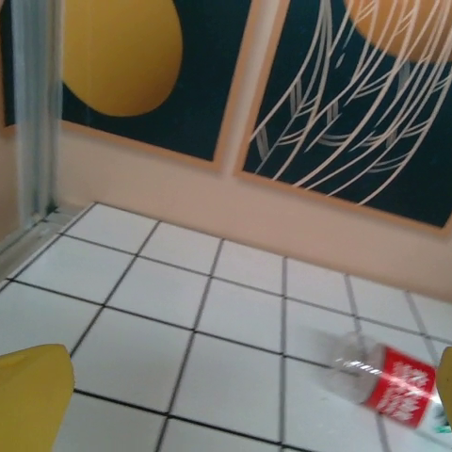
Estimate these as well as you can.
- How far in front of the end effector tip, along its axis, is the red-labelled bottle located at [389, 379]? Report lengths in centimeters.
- It's 17.3 cm.
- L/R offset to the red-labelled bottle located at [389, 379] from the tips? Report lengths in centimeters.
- Roughly 12.5 cm to the right.
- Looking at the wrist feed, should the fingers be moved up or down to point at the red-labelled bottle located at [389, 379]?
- Nudge it down.
